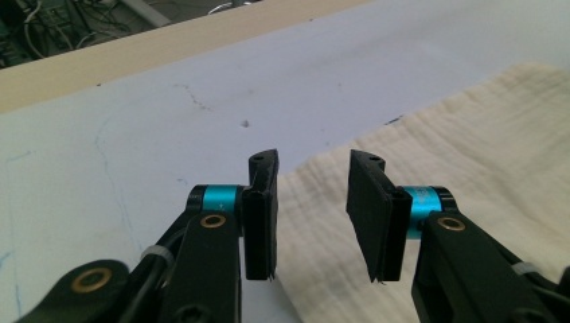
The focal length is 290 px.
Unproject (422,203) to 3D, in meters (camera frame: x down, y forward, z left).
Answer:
(0.012, 0.081, -0.038)

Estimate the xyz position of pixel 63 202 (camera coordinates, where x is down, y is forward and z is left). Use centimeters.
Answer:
(2.4, 16.7, 12.8)

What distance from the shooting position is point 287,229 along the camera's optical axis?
0.534ft

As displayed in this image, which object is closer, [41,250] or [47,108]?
[41,250]

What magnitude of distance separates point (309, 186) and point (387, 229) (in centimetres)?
10.3

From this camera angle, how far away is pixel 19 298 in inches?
5.46

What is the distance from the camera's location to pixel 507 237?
6.48 inches

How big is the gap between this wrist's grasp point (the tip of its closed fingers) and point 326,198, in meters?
0.07

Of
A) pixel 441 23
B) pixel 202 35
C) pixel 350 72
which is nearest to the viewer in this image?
pixel 350 72

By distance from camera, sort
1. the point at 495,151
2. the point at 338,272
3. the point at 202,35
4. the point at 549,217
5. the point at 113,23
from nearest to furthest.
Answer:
the point at 338,272 → the point at 549,217 → the point at 495,151 → the point at 202,35 → the point at 113,23

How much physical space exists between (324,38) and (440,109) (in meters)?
0.12

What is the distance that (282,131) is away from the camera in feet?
0.67

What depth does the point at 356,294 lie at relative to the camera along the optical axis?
5.70 inches

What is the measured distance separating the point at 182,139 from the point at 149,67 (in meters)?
0.09

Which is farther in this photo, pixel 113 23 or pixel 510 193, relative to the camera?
pixel 113 23

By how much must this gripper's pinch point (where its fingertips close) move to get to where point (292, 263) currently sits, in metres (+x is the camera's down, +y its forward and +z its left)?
(0.046, 0.039, 0.006)

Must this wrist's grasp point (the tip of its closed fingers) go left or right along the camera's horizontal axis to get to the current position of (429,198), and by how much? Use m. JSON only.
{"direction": "right", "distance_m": 0.031}

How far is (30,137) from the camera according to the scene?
0.635ft

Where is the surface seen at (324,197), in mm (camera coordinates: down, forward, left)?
(21, 175, -24)

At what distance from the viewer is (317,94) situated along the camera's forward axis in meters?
0.23

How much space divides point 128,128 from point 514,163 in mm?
264

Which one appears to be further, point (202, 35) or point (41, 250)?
point (202, 35)

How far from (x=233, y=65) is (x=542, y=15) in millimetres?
335

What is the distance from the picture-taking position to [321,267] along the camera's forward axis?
15.2 cm

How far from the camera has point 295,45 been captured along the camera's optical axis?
264 mm

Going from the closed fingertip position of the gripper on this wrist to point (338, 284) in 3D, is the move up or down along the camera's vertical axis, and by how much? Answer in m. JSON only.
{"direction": "down", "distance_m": 0.055}

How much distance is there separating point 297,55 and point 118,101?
5.82 inches
